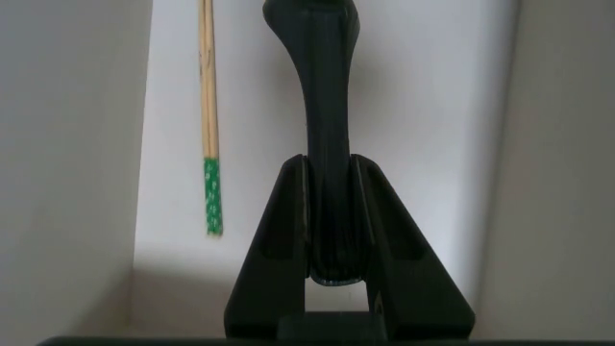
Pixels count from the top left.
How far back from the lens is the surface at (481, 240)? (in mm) About 271 millimeters.
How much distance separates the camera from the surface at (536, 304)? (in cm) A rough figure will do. Depth: 20 centimeters.
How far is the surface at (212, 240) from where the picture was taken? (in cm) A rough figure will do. It's 32 centimeters away.
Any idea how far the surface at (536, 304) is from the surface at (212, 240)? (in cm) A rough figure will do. It's about 27 centimeters.
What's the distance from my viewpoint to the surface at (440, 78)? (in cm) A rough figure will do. It's 28 centimeters away.
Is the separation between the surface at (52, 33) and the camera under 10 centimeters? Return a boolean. False
